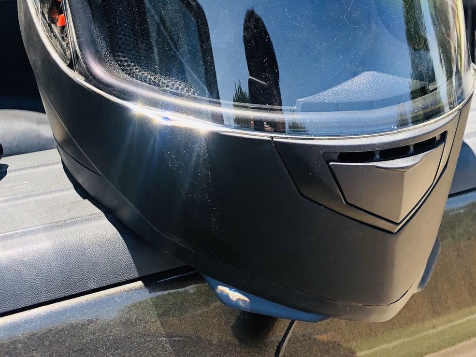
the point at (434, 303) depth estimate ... 726 mm
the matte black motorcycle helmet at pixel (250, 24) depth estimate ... 664 mm
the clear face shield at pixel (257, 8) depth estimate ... 667 mm
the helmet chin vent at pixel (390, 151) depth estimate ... 654 mm
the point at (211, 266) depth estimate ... 648 mm
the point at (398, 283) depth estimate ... 664 mm
